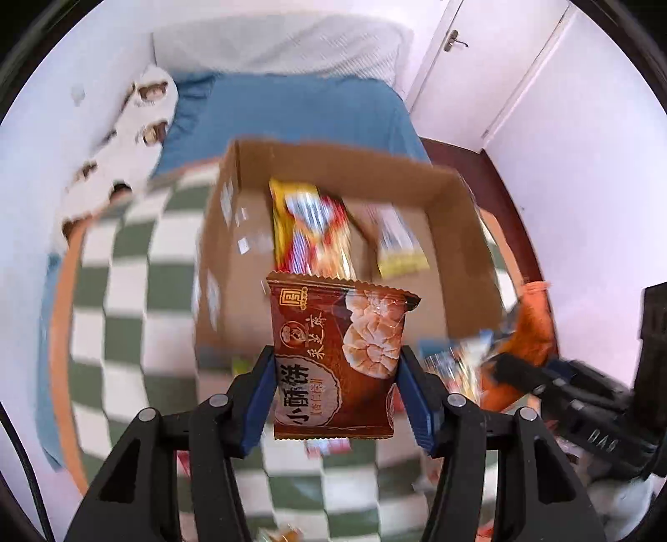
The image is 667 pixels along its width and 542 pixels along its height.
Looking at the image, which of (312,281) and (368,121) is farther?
(368,121)

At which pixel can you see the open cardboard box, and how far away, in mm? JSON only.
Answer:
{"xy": [467, 234], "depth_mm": 333}

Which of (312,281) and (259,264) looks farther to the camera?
(259,264)

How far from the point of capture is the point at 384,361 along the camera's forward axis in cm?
10.3

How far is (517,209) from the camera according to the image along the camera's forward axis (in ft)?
5.390

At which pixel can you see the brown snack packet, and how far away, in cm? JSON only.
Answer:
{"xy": [338, 359], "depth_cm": 10.2}

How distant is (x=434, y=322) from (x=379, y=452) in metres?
0.209

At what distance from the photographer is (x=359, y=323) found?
0.103 metres

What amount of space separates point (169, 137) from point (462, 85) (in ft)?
6.116

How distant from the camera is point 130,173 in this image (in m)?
0.660

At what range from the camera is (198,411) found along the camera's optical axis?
6.5 centimetres

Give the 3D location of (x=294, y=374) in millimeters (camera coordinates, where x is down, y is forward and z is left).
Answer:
(39, 102, 18)

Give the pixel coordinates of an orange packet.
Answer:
(530, 329)

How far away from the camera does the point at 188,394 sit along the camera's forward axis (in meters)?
0.259

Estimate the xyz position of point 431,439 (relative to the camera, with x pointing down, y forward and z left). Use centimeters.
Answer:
(4.7, 6.3, -2.8)

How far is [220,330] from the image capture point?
28.0cm

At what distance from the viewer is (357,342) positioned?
0.103m

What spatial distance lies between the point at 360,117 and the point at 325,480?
127.3 centimetres

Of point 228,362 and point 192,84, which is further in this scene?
point 192,84

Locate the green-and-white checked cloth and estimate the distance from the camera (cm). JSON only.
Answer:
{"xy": [125, 292], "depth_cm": 26.6}

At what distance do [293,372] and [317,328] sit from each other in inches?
0.87
